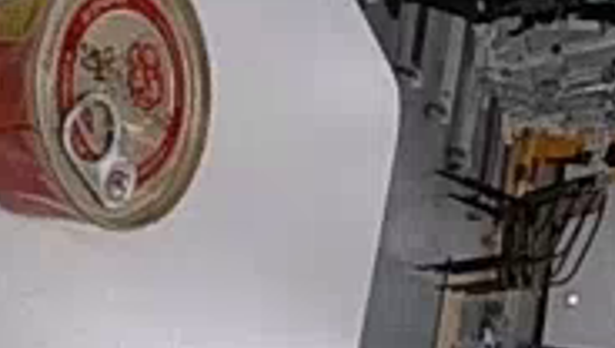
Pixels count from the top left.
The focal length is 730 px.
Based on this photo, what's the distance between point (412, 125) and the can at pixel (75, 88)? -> Approx. 11.4 feet.
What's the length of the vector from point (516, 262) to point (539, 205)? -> Approx. 1.4 feet.
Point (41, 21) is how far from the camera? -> Approx. 0.6 feet.
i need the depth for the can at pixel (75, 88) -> Approx. 0.6 feet.
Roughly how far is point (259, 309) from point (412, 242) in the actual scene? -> Approx. 11.4 feet.
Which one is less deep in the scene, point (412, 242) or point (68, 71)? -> Point (68, 71).
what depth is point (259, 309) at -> Approx. 1.2 feet.
